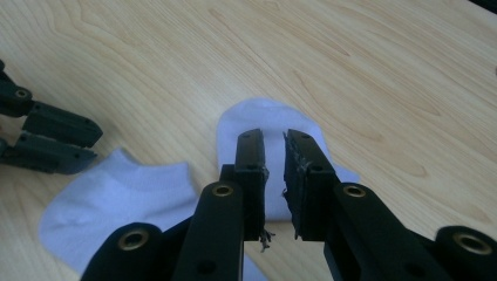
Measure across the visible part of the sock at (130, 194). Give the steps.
True size ≈ 10.0 cm
Edges: (41, 240), (186, 166)
Size in pixels = √((186 − 41)² + (240 − 166)²) = 163 px
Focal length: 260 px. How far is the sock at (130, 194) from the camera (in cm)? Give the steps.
Depth = focal length × true size / size in pixels = 260 × 10.0 / 163 = 16.0 cm
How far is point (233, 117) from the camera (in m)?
0.20
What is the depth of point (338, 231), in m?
0.07
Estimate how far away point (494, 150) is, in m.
0.22
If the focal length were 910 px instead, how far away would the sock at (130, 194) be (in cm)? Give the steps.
Depth = focal length × true size / size in pixels = 910 × 10.0 / 163 = 55.8 cm
